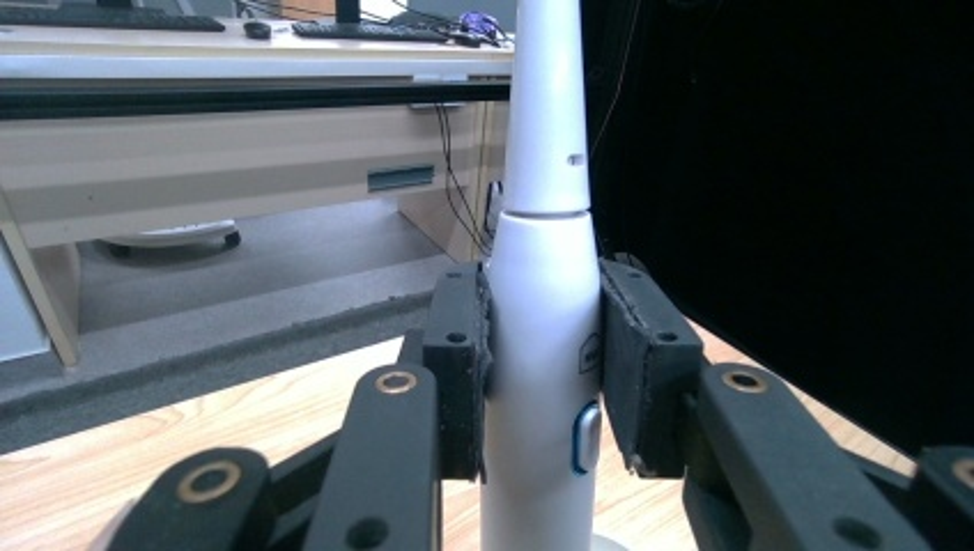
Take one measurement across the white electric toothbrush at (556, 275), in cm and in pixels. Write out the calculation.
Actual size ≈ 2.1 cm
Edges: (488, 275), (598, 276)
Size in the image = √((598 − 488)² + (276 − 275)²) = 110 px
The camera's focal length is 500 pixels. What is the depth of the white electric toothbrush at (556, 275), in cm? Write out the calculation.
Distance = focal length × actual size / size in the image = 500 × 2.1 / 110 = 9.5 cm
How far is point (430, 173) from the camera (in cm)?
158.4
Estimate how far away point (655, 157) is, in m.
0.995
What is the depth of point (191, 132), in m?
1.162
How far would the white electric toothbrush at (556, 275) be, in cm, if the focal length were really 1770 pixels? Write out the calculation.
Distance = focal length × actual size / size in the image = 1770 × 2.1 / 110 = 33.8 cm
